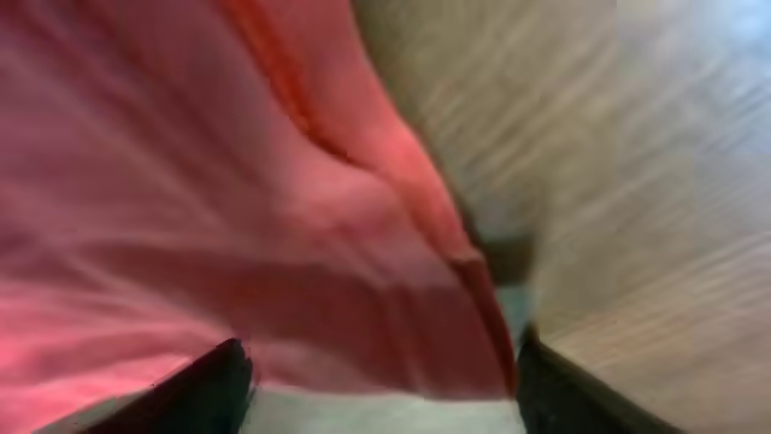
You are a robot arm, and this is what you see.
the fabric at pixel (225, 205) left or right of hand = left
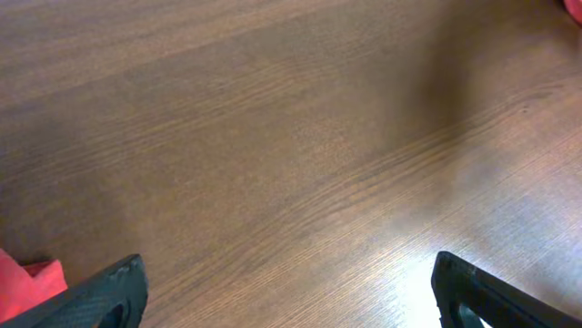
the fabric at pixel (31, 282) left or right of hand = left
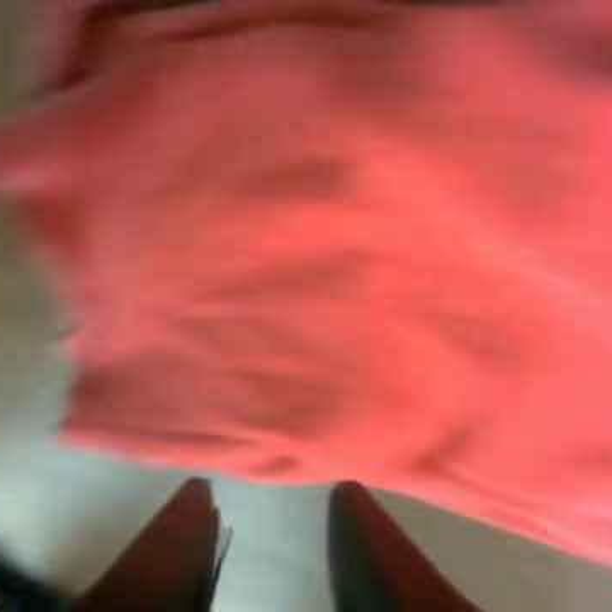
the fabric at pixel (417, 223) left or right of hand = right
